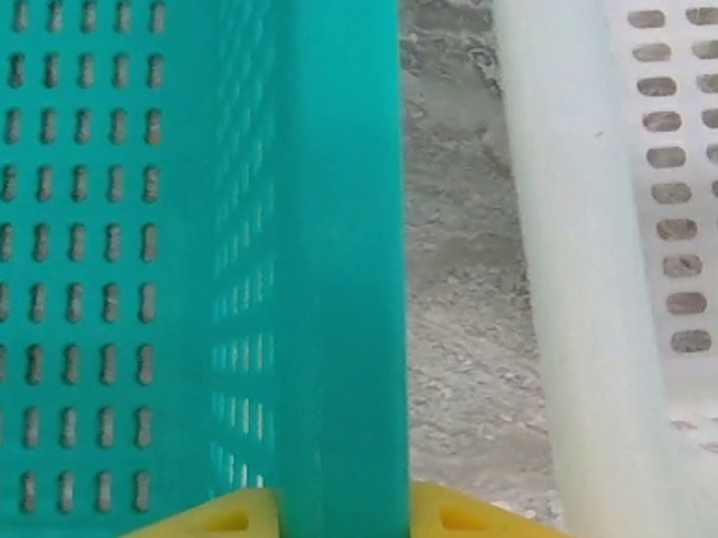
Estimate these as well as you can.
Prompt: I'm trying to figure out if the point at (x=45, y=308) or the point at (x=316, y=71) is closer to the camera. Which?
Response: the point at (x=316, y=71)

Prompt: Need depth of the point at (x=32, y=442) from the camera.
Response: 0.164 m

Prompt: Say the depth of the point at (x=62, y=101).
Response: 0.172 m

